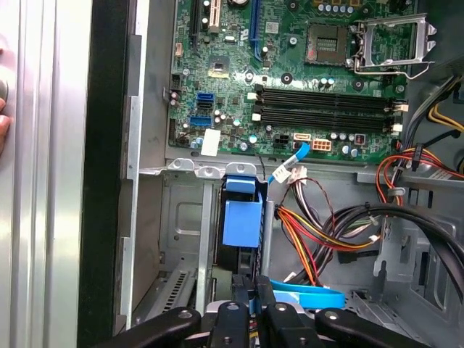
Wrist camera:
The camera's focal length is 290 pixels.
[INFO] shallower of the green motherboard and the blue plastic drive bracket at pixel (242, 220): the blue plastic drive bracket
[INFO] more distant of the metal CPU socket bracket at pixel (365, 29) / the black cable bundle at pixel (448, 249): the metal CPU socket bracket
